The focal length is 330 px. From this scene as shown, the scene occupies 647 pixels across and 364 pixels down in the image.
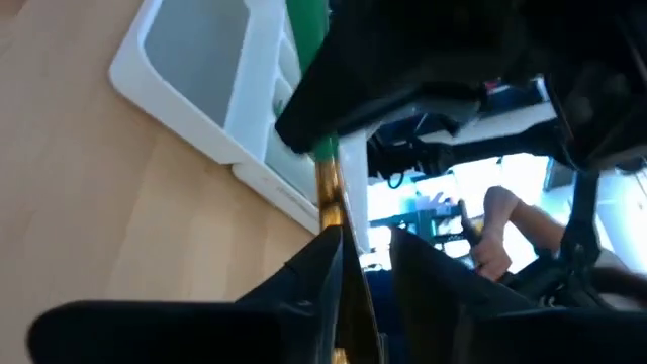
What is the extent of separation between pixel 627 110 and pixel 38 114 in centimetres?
25.5

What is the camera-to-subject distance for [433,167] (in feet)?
2.61

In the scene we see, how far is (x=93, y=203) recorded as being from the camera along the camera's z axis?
7.23 inches

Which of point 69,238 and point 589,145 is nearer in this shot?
point 589,145

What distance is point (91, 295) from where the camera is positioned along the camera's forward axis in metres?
0.17

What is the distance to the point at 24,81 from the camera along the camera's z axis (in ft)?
0.54

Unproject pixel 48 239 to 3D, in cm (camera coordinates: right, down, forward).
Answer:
(-13.8, 2.7, 16.1)

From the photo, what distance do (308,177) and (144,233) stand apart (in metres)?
0.20

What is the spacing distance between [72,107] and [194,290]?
0.460 ft

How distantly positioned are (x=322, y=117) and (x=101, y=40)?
0.595 ft

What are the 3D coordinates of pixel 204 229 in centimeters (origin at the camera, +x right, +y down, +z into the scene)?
(-9.6, 3.4, 25.7)

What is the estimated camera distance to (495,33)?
9.2 centimetres

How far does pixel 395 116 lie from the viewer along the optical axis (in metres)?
0.14

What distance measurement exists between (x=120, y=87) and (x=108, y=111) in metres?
0.02

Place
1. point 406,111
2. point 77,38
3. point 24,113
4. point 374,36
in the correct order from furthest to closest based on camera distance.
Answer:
point 77,38 > point 24,113 > point 406,111 > point 374,36

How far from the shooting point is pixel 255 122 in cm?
29.4

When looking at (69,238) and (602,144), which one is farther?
(69,238)

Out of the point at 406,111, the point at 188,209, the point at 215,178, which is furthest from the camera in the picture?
the point at 215,178

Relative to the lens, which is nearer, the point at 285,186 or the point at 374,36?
the point at 374,36

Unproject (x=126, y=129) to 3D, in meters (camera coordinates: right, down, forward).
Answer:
(-0.130, -0.036, 0.211)

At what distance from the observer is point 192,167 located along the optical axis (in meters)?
0.26

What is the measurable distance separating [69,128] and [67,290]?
0.09m

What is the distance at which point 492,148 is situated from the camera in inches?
30.12
